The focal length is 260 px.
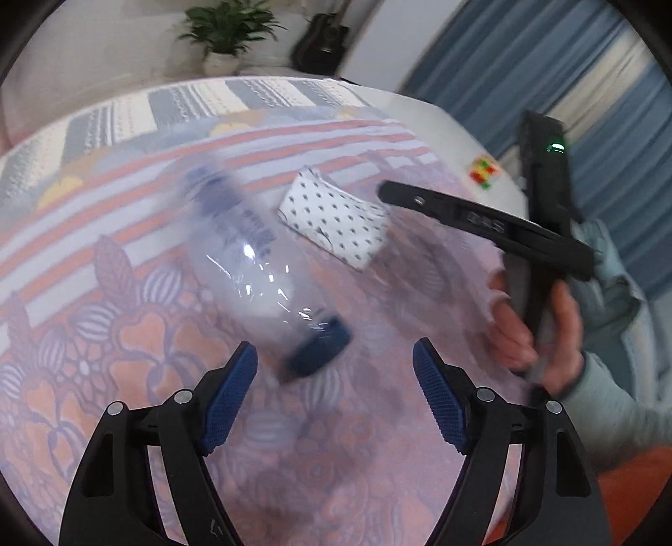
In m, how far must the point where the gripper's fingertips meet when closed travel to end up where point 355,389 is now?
0.05

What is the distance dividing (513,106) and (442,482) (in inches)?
84.13

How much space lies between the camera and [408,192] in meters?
0.18

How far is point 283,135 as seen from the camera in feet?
0.83

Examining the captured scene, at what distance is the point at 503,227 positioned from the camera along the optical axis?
12.8cm

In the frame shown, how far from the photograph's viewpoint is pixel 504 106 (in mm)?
1274

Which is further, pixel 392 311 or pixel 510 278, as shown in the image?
pixel 392 311

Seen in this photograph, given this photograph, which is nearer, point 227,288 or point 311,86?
point 227,288

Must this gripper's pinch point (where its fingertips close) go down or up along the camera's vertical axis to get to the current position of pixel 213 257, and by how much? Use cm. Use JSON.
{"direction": "up", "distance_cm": 4.8}

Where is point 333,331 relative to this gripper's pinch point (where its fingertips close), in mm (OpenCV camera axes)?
(-2, 0, 37)

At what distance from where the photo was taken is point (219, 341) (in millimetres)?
138

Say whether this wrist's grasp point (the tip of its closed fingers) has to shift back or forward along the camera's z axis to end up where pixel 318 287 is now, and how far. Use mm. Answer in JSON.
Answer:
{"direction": "forward", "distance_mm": 56}

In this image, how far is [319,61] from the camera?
54.00 inches

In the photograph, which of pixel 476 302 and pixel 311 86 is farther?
pixel 311 86

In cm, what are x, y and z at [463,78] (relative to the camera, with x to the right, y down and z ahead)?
(96.8, -150.5, 134.6)

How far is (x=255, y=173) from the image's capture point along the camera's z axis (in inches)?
8.28

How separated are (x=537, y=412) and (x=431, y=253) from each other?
0.21 m

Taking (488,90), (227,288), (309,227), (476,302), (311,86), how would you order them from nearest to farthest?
1. (227,288)
2. (309,227)
3. (476,302)
4. (311,86)
5. (488,90)

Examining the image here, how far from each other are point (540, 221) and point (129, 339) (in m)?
0.27

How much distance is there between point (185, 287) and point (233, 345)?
4.7cm

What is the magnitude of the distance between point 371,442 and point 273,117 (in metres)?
0.34

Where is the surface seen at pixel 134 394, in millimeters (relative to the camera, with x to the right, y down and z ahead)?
(-111, 64, 99)

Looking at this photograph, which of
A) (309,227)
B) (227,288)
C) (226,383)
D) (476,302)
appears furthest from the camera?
(476,302)

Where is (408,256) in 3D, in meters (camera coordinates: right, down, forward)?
(0.069, -0.020, 0.242)

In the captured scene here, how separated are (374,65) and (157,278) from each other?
2008 mm

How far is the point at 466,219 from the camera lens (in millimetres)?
139

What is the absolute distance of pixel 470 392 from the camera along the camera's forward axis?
0.07 metres
